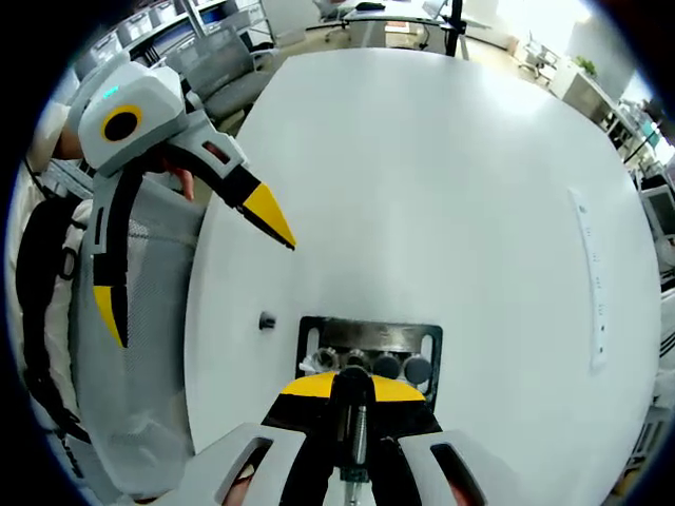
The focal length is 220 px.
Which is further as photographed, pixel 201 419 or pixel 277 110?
pixel 277 110

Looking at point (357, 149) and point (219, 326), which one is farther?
point (357, 149)

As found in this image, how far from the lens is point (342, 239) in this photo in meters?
0.234

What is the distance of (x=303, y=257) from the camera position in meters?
0.233

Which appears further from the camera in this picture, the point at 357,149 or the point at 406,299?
the point at 357,149

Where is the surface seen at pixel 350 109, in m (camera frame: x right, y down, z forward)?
(0.005, -0.255, 0.290)

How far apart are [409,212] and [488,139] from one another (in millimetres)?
209

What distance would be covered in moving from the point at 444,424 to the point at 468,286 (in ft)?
0.489

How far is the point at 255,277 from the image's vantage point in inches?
9.16

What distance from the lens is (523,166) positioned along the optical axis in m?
0.240

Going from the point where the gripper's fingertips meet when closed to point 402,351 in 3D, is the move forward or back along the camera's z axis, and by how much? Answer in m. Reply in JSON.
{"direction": "forward", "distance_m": 0.034}

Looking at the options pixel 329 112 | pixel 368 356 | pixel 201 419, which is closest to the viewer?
pixel 368 356

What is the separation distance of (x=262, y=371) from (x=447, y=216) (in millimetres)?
264

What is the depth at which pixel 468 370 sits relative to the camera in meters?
0.188

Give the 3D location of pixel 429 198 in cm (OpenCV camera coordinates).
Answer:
(9.4, -8.2, 23.7)

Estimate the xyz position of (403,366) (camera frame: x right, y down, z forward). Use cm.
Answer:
(3.9, 6.8, 14.3)

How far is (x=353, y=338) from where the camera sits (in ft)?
0.546

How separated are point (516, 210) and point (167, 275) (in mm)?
490

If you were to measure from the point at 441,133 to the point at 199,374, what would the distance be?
462 mm

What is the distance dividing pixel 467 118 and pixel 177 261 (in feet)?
1.671

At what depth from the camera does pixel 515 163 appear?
242 millimetres

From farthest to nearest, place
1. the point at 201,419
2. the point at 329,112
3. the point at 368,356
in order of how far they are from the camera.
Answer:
the point at 329,112 > the point at 201,419 > the point at 368,356

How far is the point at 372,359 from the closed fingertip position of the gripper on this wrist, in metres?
0.035

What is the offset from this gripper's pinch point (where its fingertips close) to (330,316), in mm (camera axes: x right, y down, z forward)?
(-21, -16, 90)

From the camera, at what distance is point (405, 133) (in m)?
0.266

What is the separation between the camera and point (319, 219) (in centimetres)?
24.2

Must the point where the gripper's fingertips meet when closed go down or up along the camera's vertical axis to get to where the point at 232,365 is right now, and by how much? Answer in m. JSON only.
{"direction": "down", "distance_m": 0.045}
